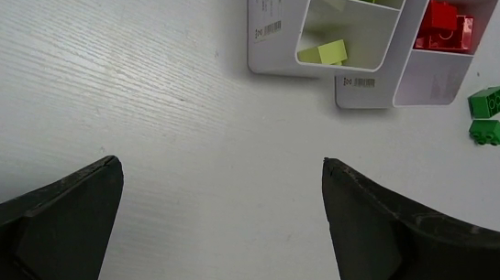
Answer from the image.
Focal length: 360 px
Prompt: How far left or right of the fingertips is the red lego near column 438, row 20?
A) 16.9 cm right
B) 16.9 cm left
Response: A) 16.9 cm right

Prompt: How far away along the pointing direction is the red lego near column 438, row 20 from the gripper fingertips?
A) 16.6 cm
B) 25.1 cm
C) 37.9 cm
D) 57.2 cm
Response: A) 16.6 cm

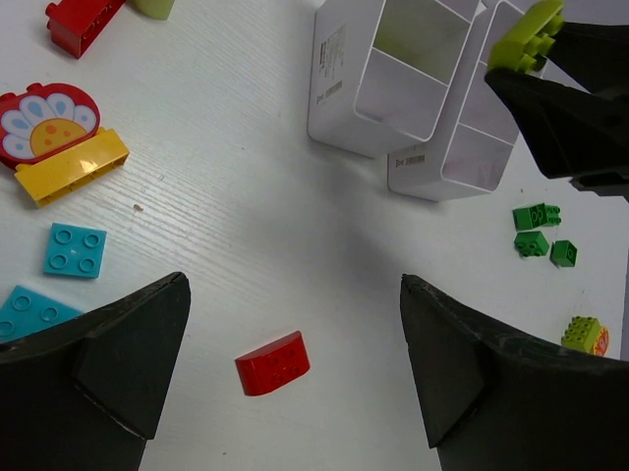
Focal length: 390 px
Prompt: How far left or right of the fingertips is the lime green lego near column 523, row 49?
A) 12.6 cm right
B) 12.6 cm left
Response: A) 12.6 cm right

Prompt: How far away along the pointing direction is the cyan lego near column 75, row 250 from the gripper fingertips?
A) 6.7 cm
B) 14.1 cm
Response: A) 6.7 cm

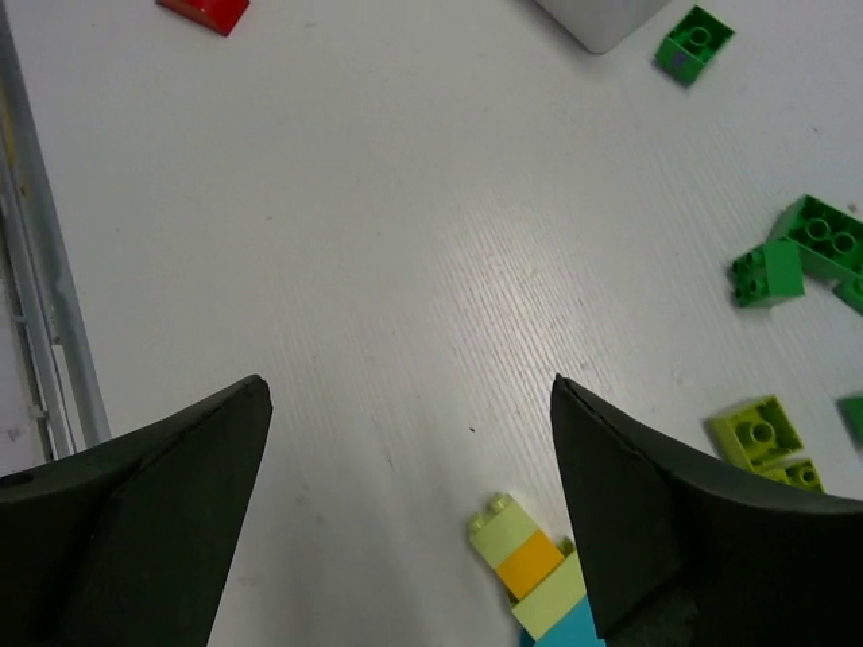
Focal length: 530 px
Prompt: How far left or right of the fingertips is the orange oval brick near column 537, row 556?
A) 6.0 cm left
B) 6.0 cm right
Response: B) 6.0 cm right

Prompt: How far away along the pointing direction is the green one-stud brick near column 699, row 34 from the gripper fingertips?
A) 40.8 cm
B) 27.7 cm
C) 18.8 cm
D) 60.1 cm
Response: B) 27.7 cm

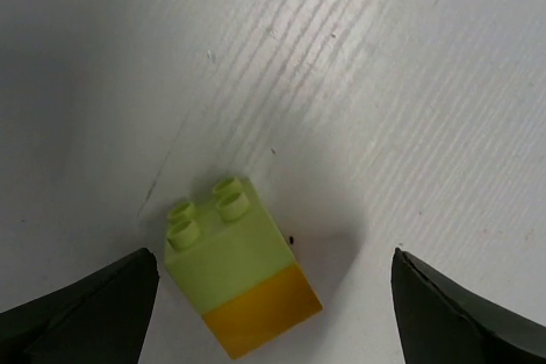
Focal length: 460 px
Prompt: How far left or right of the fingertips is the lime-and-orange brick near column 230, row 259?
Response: 1.1 cm left

